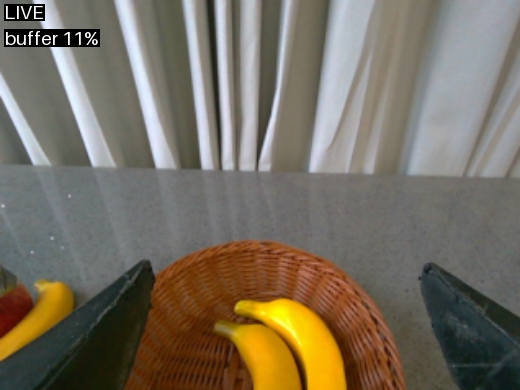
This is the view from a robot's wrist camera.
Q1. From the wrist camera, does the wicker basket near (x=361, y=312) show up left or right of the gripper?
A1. Right

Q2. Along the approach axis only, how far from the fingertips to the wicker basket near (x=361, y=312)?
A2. 12.3 centimeters

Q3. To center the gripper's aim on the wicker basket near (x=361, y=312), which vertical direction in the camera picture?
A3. Down

